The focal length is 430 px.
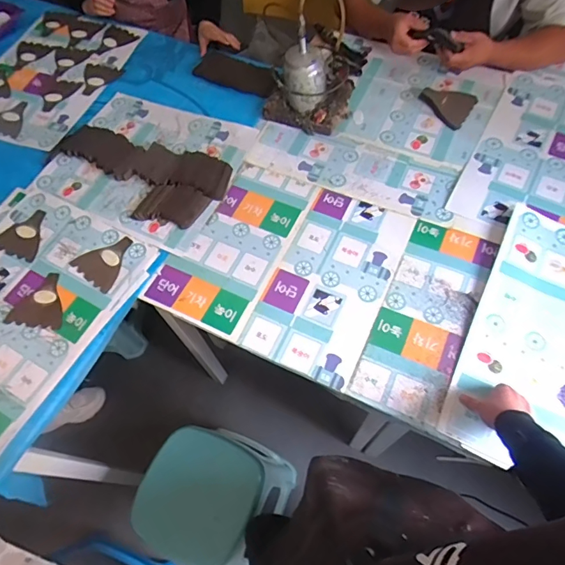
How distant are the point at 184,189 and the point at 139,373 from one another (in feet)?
2.911

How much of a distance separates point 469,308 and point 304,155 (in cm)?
52.4

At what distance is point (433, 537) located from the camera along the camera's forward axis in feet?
1.487

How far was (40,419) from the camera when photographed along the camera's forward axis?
2.715 ft

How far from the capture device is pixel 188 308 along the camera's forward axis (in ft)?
2.955

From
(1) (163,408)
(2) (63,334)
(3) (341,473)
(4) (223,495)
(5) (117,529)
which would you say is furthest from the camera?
(1) (163,408)

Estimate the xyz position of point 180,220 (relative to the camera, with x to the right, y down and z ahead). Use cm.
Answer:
(-23.4, -14.2, 100.0)

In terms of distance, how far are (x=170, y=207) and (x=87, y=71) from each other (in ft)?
1.808

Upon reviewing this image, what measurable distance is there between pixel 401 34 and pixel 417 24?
0.130 ft

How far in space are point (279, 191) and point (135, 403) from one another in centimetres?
104.3

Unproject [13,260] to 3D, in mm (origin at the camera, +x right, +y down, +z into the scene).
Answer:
(-597, -48, 975)

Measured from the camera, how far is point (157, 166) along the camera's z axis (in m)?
1.050

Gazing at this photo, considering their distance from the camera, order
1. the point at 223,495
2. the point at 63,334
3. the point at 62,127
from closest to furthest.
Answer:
the point at 63,334 → the point at 223,495 → the point at 62,127

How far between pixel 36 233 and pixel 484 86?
1091 mm

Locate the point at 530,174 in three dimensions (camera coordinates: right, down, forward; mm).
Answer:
(540, -235, 943)

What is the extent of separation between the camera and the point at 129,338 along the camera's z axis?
1580 mm

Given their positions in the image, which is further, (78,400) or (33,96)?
(78,400)

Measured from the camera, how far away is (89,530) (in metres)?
1.381

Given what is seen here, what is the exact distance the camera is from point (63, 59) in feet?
4.130

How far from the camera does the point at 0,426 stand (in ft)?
2.671

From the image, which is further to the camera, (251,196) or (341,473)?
(251,196)

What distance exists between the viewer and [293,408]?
4.839 ft
